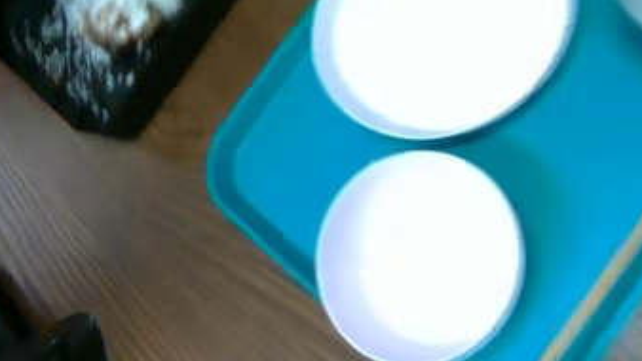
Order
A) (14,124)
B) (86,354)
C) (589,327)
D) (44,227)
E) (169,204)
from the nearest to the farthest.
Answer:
(86,354), (589,327), (169,204), (44,227), (14,124)

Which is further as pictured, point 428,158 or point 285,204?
point 285,204

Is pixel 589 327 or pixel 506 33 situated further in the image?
pixel 506 33

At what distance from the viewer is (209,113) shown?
0.504 meters

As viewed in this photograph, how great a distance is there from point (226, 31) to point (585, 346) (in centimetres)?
36.3

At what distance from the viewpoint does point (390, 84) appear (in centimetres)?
42.9

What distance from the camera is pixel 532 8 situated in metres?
0.390

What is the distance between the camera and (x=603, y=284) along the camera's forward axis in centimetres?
33.7

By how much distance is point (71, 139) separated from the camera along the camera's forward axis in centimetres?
56.9

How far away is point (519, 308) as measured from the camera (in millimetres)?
356

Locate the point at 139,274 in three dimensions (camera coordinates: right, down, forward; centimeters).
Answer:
(-13.4, 7.0, 49.4)

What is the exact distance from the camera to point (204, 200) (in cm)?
48.4

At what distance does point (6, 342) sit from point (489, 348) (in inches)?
14.26

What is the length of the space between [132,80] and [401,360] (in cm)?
30.1

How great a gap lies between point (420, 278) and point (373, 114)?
0.386ft

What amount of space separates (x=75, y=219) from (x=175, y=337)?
14.8cm

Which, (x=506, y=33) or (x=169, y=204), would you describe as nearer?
(x=506, y=33)

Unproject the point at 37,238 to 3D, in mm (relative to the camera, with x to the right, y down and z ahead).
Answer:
(-235, 47, 554)

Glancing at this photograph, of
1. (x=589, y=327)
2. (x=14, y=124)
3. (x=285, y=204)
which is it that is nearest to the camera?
(x=589, y=327)

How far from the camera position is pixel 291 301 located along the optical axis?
0.429 m

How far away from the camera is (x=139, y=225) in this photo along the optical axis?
50.8 centimetres

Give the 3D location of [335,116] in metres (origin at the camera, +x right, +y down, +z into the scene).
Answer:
(0.011, -0.046, 0.447)

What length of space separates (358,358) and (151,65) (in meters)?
0.275
